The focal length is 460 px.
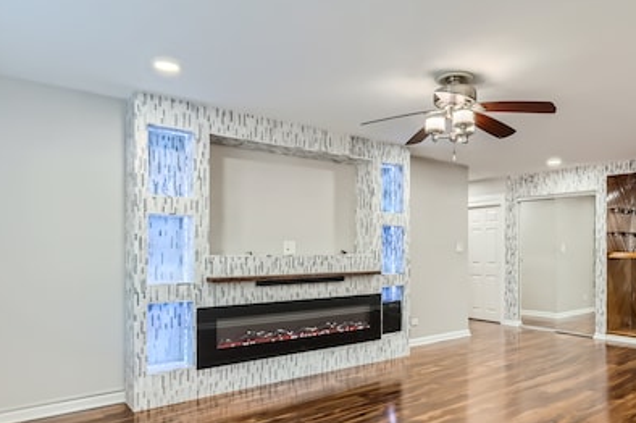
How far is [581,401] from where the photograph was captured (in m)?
3.59

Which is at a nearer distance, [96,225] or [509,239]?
[96,225]

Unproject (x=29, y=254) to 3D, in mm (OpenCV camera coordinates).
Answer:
(-2153, 345, 3762)

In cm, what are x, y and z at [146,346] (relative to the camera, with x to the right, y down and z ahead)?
(-138, 111, 387)

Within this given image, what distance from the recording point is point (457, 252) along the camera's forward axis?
21.3 feet

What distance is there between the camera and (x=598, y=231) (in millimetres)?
6330

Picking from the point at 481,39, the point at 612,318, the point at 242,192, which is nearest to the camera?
the point at 481,39

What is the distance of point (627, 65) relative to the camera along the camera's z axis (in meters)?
3.02

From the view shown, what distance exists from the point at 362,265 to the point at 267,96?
209 cm

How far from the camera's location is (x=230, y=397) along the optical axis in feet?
13.4

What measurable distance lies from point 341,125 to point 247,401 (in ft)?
9.07

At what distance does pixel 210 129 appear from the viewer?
14.2ft

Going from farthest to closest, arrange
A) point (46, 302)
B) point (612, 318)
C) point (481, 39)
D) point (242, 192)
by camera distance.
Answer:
point (612, 318)
point (242, 192)
point (46, 302)
point (481, 39)

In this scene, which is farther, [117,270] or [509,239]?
[509,239]

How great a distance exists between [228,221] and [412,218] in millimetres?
2607

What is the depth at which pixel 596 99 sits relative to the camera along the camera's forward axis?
3702 millimetres

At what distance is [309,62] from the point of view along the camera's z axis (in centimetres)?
327

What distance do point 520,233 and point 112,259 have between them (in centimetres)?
602

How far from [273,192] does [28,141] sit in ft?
6.73

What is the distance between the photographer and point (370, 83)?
3.59 m

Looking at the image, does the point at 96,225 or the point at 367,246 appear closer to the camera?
the point at 96,225

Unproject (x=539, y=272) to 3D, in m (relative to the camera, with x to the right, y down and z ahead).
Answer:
(3.92, 1.06, 7.71)

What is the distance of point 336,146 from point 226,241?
1.53m
